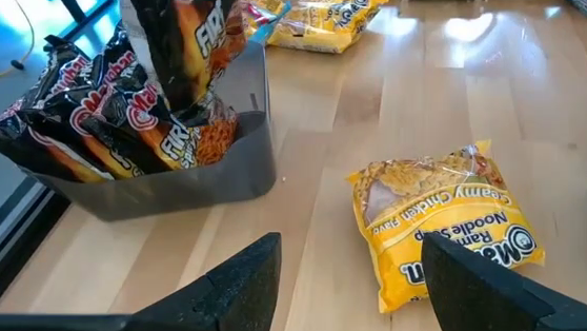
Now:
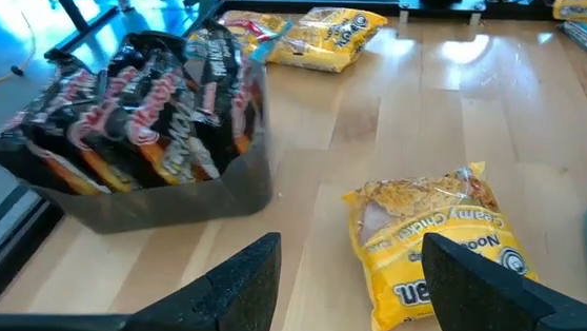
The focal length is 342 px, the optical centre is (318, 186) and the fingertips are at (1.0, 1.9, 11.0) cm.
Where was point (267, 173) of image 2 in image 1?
[270, 157]
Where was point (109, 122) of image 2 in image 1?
[108, 108]
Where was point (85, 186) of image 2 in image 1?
[88, 173]
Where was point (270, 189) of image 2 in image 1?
[274, 172]
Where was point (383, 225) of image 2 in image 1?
[388, 204]
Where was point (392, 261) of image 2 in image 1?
[398, 240]
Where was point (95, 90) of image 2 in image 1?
[92, 75]
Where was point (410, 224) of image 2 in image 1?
[416, 203]
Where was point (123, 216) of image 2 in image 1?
[127, 203]
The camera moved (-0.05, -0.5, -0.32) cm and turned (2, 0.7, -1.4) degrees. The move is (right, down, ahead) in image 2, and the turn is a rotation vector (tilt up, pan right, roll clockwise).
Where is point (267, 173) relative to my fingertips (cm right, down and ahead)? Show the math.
Match in image 1: (270, 157)
Lens distortion: small
Corrected for the turn = (270, 157) rotated by (-2, -0.7, 1.4) degrees = (266, 168)
Parallax in y = 168 - 173 = -5 px, too small to triangulate
Depth ≈ 30.7 cm
Right of the camera = (x - centre x) × depth / focal length = (267 - 318) × 30.7 / 342 = -4.6 cm
Down from the camera = (y - centre y) × depth / focal length = (173 - 186) × 30.7 / 342 = -1.2 cm
Offset = (right, down, depth) - fingertips = (-4.6, -1.2, 30.7) - (1.0, 1.9, 11.0) = (-5.6, -3.1, 19.7) cm
Between the fingers? no
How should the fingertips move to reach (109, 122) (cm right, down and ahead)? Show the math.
Match in image 1: (108, 108)
Lens distortion: small
Corrected for the turn = (108, 108) rotated by (-2, -0.7, 1.4) degrees = (106, 115)
Parallax in y = 115 - 122 = -7 px, too small to triangulate
Depth ≈ 25.0 cm
Right of the camera = (x - centre x) × depth / focal length = (109 - 318) × 25.0 / 342 = -15.3 cm
Down from the camera = (y - centre y) × depth / focal length = (122 - 186) × 25.0 / 342 = -4.7 cm
Offset = (right, down, depth) - fingertips = (-15.3, -4.7, 25.0) - (1.0, 1.9, 11.0) = (-16.3, -6.6, 14.0) cm
Between the fingers? no
